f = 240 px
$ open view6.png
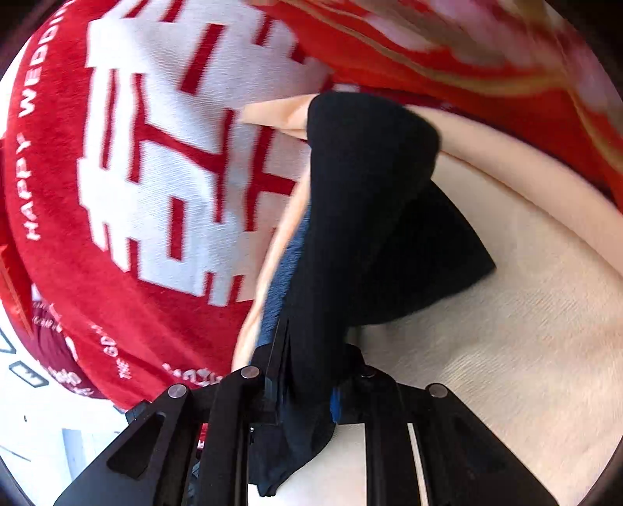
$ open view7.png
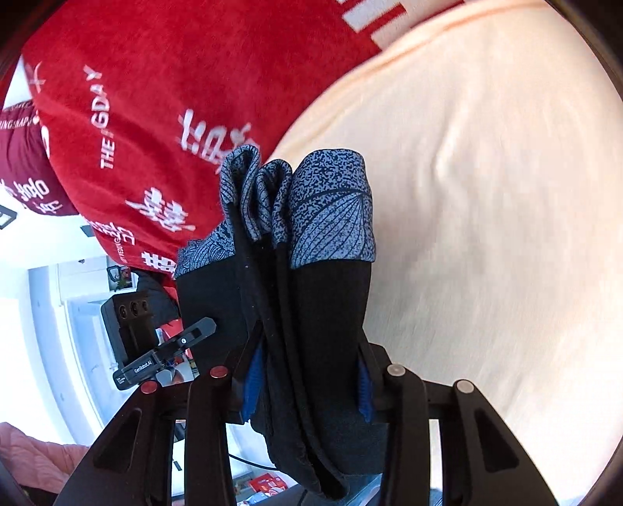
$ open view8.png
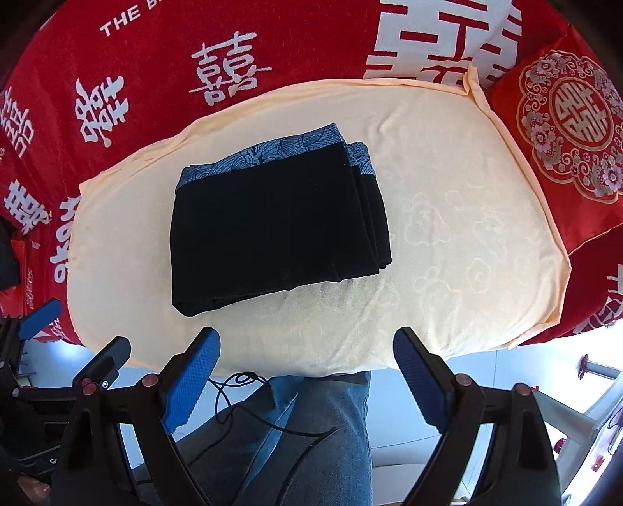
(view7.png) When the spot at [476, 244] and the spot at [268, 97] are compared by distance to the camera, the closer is the spot at [476, 244].
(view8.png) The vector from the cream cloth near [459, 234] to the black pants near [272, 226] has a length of 0.27 metres.
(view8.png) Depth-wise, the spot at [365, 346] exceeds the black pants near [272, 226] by 0.05 metres.
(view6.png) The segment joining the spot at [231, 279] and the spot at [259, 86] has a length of 0.22 metres.
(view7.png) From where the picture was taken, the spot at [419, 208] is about 0.17 metres away.
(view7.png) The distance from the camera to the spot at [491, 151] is 0.12 metres.
